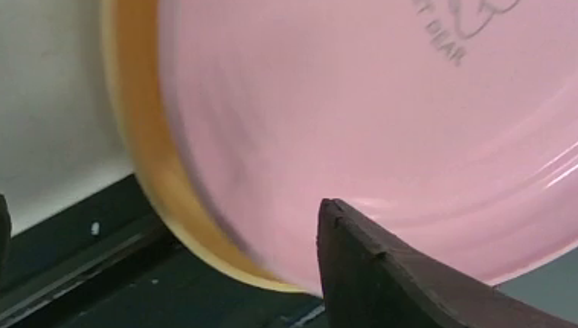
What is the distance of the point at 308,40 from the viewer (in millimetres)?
172

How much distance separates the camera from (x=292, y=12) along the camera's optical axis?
16.6 cm

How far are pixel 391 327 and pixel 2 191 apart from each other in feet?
0.396

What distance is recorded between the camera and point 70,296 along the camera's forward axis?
20.4cm

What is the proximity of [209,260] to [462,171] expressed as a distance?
0.277 feet

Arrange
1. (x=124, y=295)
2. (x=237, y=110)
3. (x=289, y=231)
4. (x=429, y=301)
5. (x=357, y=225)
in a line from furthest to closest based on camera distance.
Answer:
(x=124, y=295) > (x=289, y=231) > (x=237, y=110) > (x=357, y=225) > (x=429, y=301)

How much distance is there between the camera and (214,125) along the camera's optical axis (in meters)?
0.162

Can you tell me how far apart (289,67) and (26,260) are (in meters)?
0.096

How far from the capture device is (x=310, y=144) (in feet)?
0.610

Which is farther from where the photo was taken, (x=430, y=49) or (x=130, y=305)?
(x=130, y=305)

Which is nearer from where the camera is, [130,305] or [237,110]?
[237,110]

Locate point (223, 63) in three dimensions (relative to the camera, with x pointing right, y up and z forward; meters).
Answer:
(-0.016, 0.024, 0.159)

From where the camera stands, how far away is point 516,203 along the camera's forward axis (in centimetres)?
22.3

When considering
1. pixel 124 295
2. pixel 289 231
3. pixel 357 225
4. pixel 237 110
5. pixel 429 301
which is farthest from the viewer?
pixel 124 295

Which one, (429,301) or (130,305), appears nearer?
(429,301)

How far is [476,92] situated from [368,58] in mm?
42

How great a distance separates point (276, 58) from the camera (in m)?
0.169

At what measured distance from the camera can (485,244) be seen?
0.724 ft

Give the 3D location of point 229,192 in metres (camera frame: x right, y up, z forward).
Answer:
(-0.016, -0.007, 0.172)

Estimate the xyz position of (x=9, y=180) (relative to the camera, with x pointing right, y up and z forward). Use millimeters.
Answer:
(-78, -5, 175)

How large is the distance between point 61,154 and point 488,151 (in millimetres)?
132

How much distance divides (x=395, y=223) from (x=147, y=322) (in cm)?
9.0

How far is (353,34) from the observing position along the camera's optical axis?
0.587 feet
